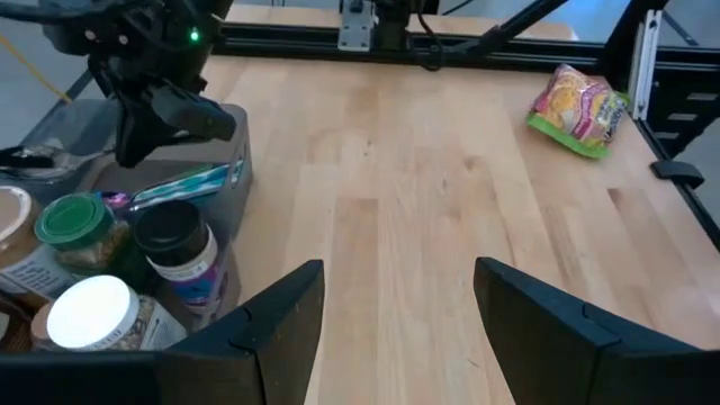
How far off are the gripper fingertips from the spice jar at pixel (x=104, y=318)?

approx. 19.8 cm

Figure out the distance from the fingertips to the green-lidded jar at pixel (x=79, y=226).

approx. 25.2 cm

